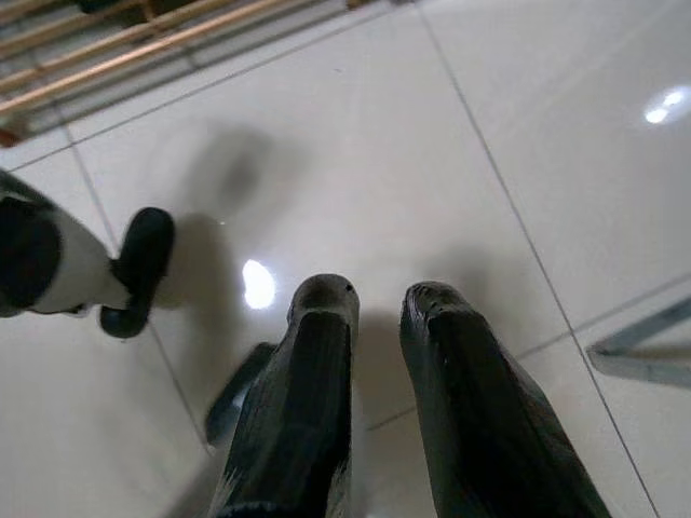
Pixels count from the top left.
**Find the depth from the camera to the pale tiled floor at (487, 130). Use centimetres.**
Its depth is about 67.6 centimetres.

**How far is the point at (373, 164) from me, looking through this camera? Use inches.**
26.1 inches or so.

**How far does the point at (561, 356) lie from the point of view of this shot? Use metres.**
The camera is 0.643 metres from the point at (561, 356).

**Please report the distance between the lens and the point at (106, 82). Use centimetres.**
Its depth is about 64.7 centimetres.

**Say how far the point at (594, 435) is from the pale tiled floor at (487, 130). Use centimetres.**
Best guess: 47.9 centimetres.

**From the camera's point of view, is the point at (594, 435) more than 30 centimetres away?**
yep

